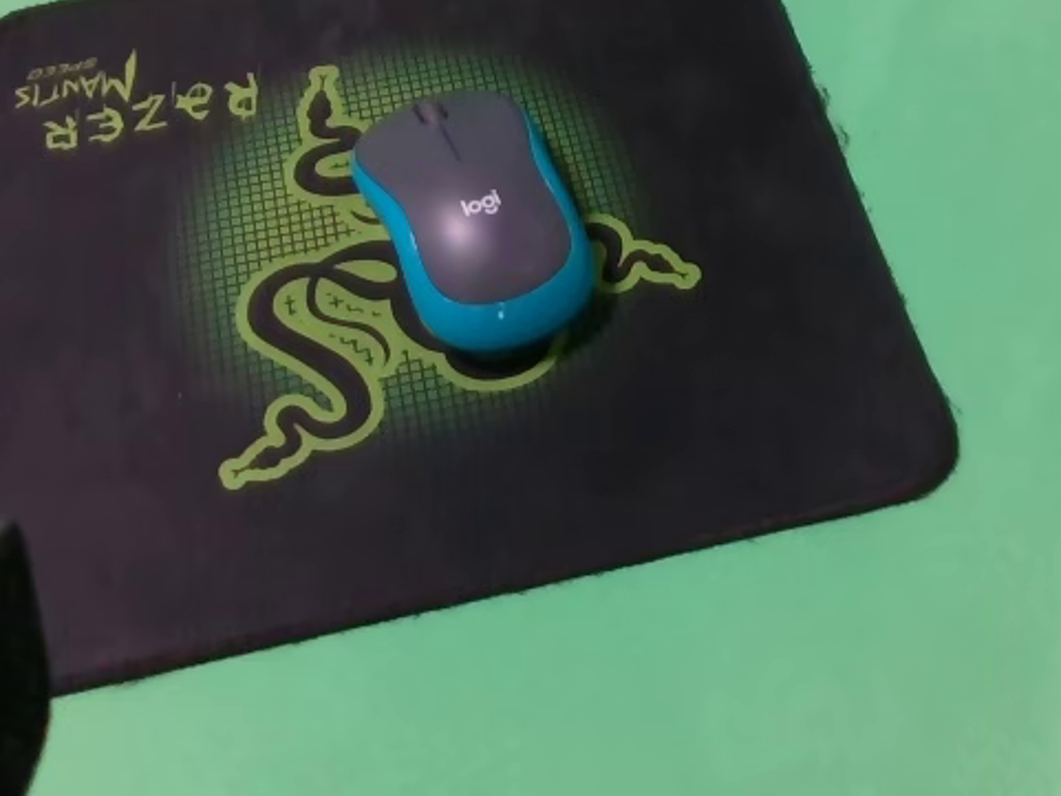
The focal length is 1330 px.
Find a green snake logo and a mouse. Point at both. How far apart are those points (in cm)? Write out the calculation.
Green snake logo: pixel (325, 312), depth ≈ 39.2 cm
Mouse: pixel (457, 177), depth ≈ 37.2 cm
Gap in the image plane ≈ 5.5 cm
Depth gap = 39.2 − 37.2 = 2.0 cm
Straight-line distance = √(gap in the image plane² + depth gap²) = √(5.5² + 2.0²) = 5.9 cm
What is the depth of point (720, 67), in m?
0.43
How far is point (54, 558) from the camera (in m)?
0.36
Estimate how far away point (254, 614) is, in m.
0.35
